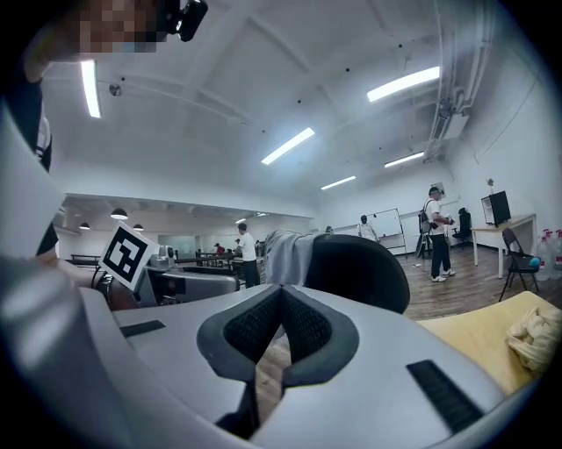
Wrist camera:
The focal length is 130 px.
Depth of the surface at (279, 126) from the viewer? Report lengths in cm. About 261.6 cm.
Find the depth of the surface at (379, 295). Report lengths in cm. About 16.6 cm.
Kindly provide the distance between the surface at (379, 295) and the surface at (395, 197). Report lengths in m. About 5.311 m.
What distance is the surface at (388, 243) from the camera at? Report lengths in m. About 3.913 m.
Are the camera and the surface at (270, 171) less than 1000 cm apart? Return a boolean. True
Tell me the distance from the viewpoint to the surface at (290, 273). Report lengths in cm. About 21.2 cm.
